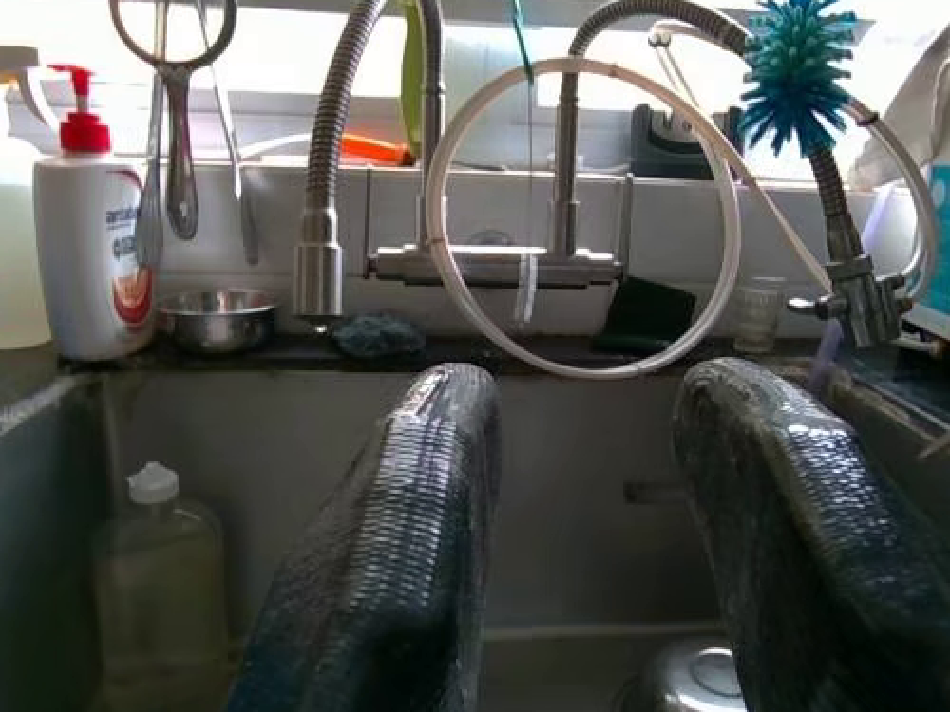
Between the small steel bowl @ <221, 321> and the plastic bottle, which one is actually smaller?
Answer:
The small steel bowl
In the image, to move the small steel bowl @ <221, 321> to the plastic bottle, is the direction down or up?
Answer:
Down
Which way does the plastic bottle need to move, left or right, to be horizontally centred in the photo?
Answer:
Right
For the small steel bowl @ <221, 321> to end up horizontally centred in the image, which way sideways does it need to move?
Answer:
Right
